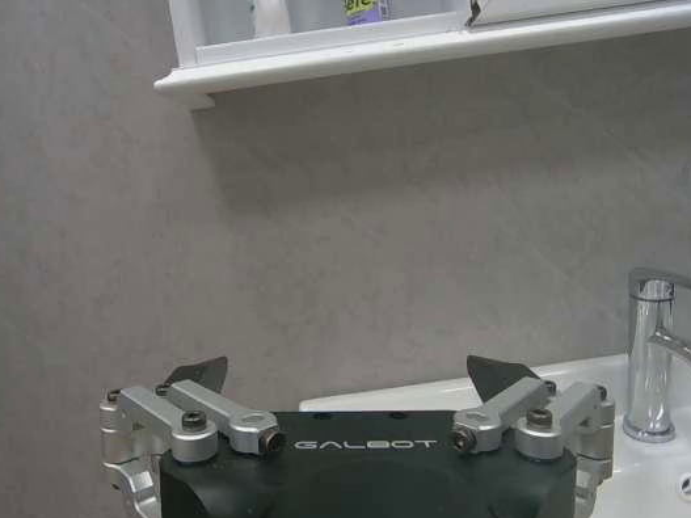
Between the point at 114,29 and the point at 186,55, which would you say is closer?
the point at 186,55

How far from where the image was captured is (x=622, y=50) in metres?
0.599

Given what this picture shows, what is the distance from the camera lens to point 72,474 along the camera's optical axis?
2.127 feet

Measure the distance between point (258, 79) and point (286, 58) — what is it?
3.2 centimetres

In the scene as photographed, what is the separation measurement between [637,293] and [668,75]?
0.856ft

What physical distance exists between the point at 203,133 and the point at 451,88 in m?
0.289

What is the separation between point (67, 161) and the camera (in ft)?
1.906

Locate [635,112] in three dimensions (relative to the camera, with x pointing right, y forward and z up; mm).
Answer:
(338, 612, 172)

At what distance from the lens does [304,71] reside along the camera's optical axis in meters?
0.474

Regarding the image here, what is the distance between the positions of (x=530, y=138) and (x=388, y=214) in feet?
0.614

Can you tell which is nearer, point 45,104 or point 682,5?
point 682,5

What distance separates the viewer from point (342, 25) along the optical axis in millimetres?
578

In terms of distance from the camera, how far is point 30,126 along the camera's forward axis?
1.875 feet

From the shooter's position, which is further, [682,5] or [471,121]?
[471,121]

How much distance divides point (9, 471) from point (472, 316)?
24.40 inches

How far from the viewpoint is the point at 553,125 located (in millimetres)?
608

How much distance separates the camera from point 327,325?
634 millimetres

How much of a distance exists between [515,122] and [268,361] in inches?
16.16

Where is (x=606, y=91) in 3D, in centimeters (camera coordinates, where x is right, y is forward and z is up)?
(30.2, 60.5, 19.5)

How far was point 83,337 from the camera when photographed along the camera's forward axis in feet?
2.029

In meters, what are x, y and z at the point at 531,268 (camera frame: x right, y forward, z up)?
(0.225, 0.636, -0.011)
